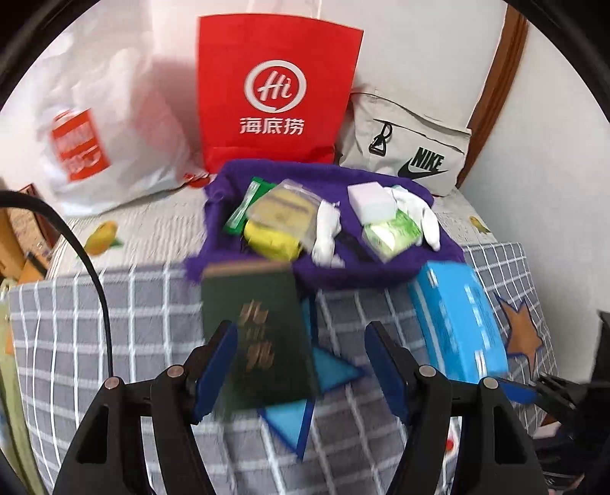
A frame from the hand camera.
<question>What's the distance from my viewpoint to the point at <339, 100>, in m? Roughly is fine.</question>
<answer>0.29</answer>
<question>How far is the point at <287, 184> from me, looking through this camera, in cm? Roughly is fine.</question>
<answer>31</answer>
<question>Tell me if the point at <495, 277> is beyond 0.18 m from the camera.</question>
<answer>Yes</answer>
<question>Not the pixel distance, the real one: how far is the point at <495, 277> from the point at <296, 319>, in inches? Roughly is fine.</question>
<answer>16</answer>
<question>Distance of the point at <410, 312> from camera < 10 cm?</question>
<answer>No</answer>
